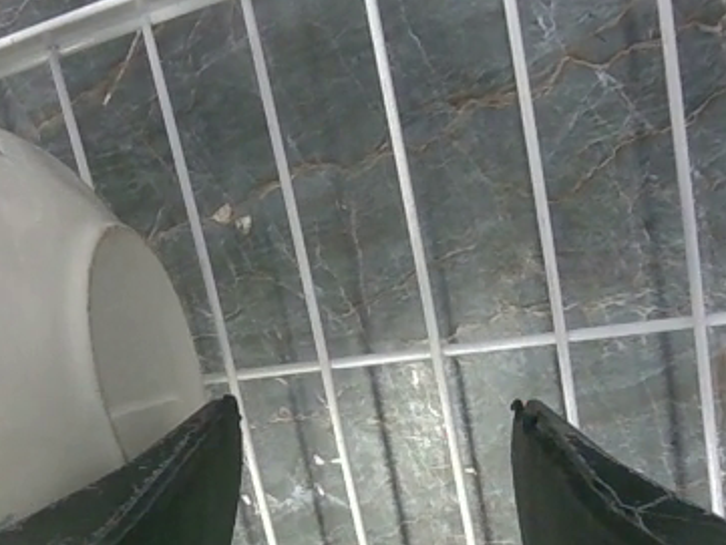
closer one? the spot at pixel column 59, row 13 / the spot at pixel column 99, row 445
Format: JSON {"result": "spot at pixel column 99, row 445"}
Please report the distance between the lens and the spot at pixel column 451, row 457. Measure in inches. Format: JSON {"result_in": 8.7}
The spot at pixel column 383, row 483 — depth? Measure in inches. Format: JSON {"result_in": 9.1}
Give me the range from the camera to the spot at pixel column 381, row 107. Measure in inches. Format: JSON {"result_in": 8.2}
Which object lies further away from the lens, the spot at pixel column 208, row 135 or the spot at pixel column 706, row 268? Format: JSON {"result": "spot at pixel column 208, row 135"}
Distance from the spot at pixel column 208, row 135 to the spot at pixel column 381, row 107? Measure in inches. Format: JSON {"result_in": 2.1}
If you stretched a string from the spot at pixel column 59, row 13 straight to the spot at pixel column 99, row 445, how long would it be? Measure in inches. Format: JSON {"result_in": 6.5}
